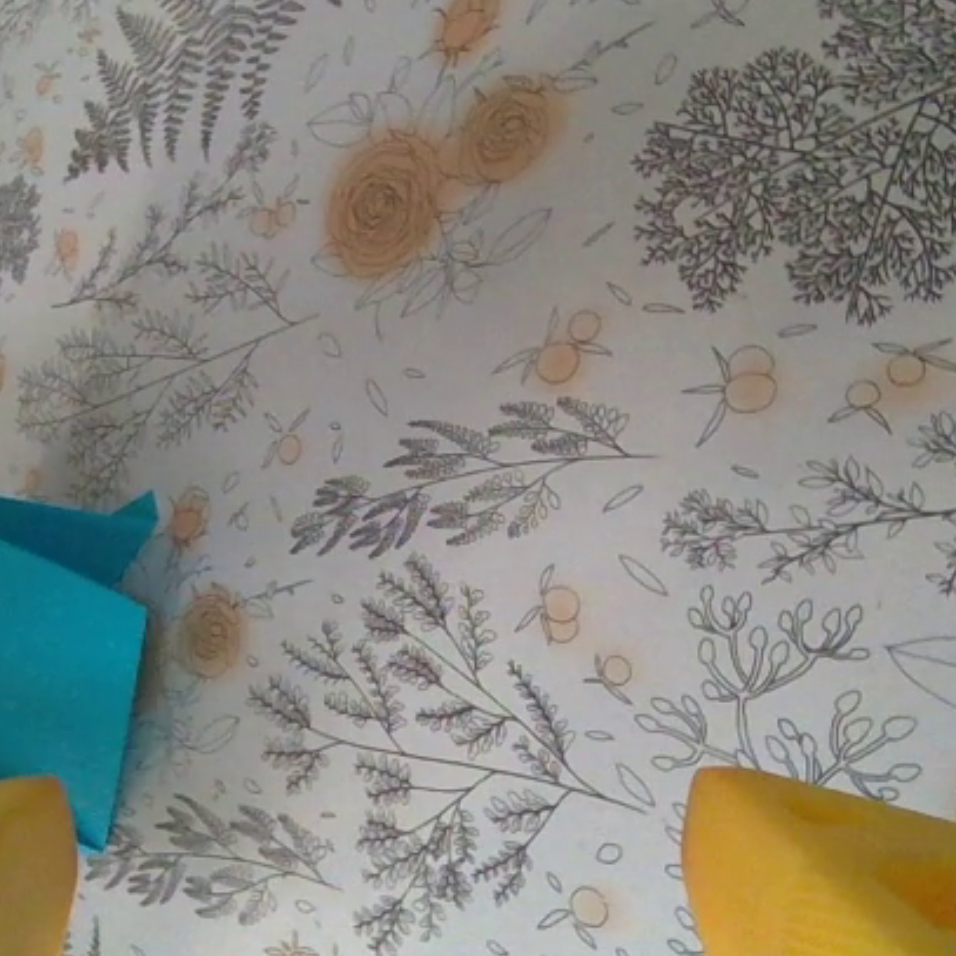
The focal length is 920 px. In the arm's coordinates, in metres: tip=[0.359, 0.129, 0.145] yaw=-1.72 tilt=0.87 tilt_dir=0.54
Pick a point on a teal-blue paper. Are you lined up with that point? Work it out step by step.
Teal-blue paper: at (19, 644)
Going straight down, the gripper lands at: (743, 724)
Error right in the image ≈ -0.215 m
Error up in the image ≈ 0.021 m
Image right, in the arm's axes = (cos(yaw), sin(yaw)) = (cos(-1.72), sin(-1.72)) = (-0.149, -0.989)
Image up, in the arm's axes = (-sin(yaw), cos(yaw)) = (0.989, -0.149)
Move = error right × image right + error up × image up = -0.215 × (-0.149, -0.989) + 0.021 × (0.989, -0.149) = (0.053, 0.210) m
New position = tip + move = (0.359, 0.129) + (0.053, 0.210) = (0.412, 0.339) m
Distance to move = √(0.053² + 0.210²) = 0.217 m
Lined up (within 0.02 m)? 0.217 ≥ 0.02, so no
